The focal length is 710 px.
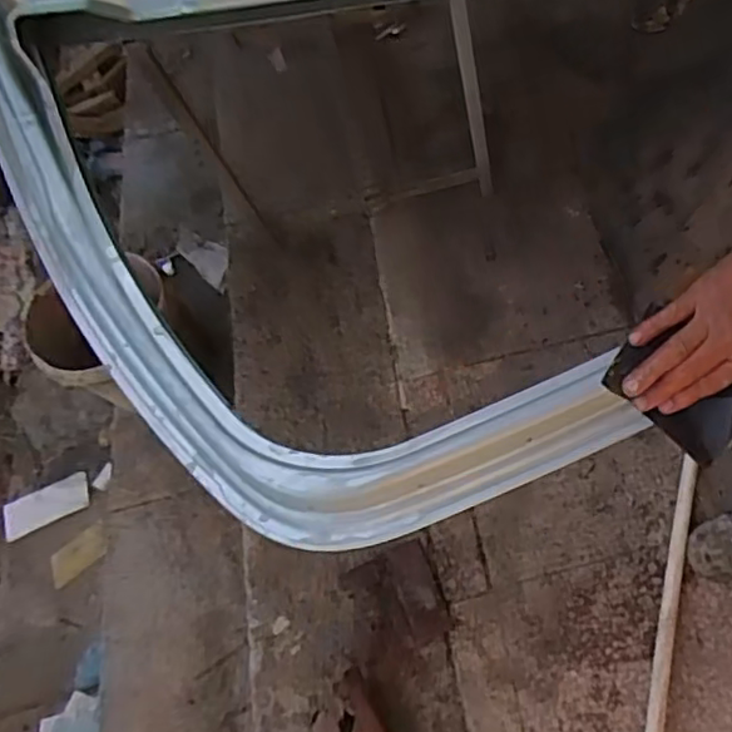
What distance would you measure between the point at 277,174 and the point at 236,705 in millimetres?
1087

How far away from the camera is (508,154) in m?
1.504

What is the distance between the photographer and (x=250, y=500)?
2.271ft

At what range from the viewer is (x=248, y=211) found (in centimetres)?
156.8

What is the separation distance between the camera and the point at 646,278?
1264mm

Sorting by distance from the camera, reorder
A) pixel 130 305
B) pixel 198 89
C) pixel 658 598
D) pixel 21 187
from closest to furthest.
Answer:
pixel 130 305
pixel 21 187
pixel 658 598
pixel 198 89

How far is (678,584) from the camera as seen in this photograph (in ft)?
3.588

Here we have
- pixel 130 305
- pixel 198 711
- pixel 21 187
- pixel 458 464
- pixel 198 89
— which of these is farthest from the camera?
pixel 198 89

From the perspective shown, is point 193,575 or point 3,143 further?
point 193,575

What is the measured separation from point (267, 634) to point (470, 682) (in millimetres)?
340

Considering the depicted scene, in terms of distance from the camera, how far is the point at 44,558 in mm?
1736

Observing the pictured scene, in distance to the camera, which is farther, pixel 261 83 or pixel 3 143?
pixel 261 83

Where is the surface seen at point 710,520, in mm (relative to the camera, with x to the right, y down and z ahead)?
(570, 254, 1115)

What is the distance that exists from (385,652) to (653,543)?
461 mm

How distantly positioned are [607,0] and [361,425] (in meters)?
1.215

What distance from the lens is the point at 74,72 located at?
7.520 ft

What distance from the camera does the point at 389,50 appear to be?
177.3cm

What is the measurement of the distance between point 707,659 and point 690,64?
1053 mm

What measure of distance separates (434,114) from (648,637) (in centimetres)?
112.1

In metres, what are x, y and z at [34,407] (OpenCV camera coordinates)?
(-0.741, 0.079, 1.878)

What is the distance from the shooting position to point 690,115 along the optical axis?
4.030 ft

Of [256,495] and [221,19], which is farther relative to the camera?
[221,19]

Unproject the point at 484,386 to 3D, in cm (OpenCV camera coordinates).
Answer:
(22.9, 3.3, 131.9)
